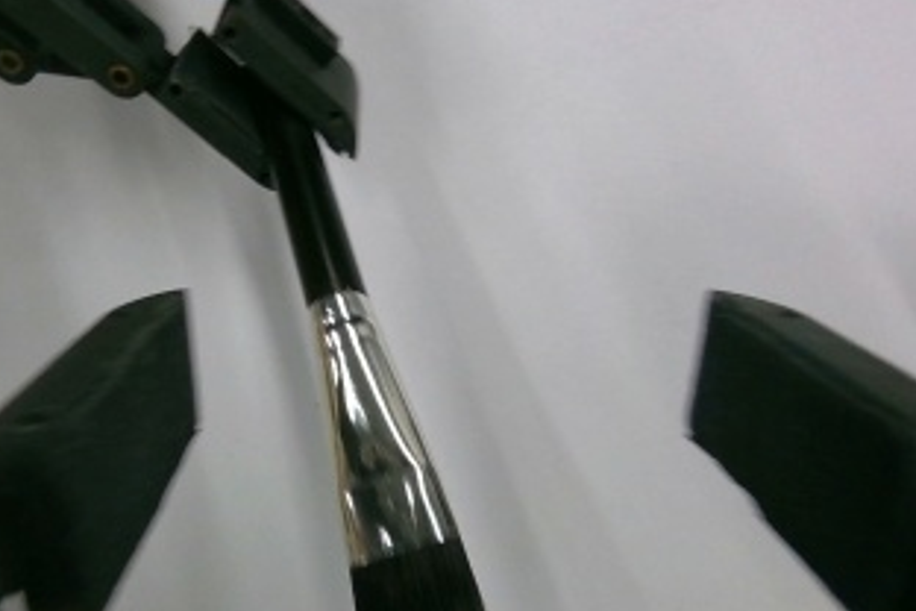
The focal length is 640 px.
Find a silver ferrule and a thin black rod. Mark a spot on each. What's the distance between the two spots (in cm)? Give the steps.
Silver ferrule: pixel (397, 515), depth ≈ 10.0 cm
Thin black rod: pixel (324, 259), depth ≈ 11.9 cm
Difference across the image ≈ 4.3 cm
Depth difference = 11.9 − 10.0 = 1.9 cm
Distance = √(difference across the image² + depth difference²) = √(4.3² + 1.9²) = 4.7 cm
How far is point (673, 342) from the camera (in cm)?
18.8
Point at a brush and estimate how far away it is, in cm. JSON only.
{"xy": [415, 586], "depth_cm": 9.7}
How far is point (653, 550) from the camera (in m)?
0.17
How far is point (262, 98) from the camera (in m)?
0.14
